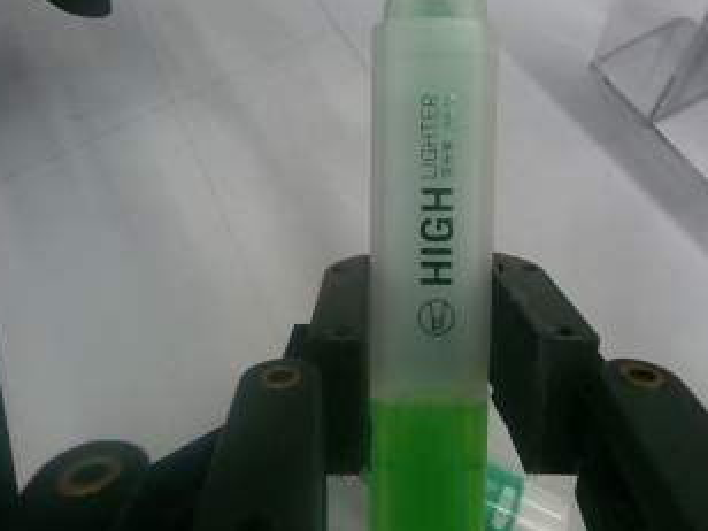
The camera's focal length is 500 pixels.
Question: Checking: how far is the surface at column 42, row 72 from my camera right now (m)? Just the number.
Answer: 0.276

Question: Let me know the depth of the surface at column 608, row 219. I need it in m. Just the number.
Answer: 0.194

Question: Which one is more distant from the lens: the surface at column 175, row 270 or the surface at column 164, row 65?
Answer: surface at column 164, row 65

